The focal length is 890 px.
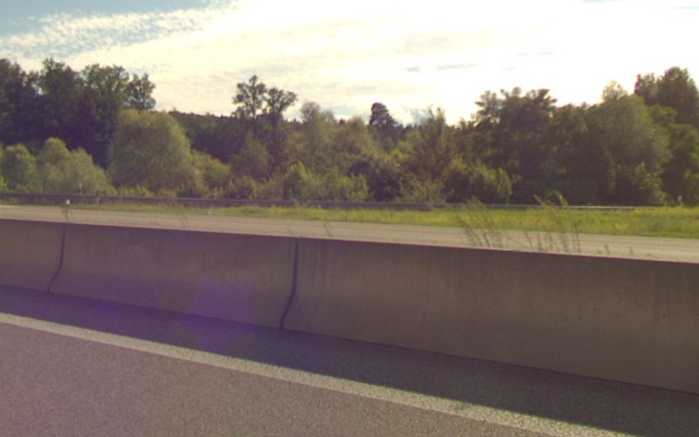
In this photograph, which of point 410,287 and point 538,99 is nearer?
point 410,287

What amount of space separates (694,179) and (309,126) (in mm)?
29862

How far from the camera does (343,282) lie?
770 centimetres

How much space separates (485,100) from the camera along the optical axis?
64942 mm

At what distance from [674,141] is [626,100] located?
331 inches

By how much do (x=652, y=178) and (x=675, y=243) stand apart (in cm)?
4373

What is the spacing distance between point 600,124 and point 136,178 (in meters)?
33.8

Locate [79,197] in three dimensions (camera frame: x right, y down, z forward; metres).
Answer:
(-14.99, -1.12, 48.06)

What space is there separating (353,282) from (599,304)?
2.09 meters

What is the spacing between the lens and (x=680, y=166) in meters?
70.0

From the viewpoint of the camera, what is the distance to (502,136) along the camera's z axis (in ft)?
212

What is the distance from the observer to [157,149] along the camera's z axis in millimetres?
64467

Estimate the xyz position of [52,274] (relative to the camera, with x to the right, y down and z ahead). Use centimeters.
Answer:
(-346, 64, 1012)

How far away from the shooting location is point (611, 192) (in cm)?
6006

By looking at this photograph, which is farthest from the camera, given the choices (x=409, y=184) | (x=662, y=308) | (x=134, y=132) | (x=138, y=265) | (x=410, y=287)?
(x=134, y=132)

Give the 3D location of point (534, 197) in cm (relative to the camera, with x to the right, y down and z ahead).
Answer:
(1108, -134, 5552)

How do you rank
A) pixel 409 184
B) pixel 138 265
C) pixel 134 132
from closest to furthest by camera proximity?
pixel 138 265 < pixel 409 184 < pixel 134 132

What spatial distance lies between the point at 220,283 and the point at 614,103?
61.3 metres

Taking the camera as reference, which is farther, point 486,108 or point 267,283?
point 486,108

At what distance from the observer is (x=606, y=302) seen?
643 cm

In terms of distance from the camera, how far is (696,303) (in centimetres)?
611

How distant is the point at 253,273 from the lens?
8.31 metres
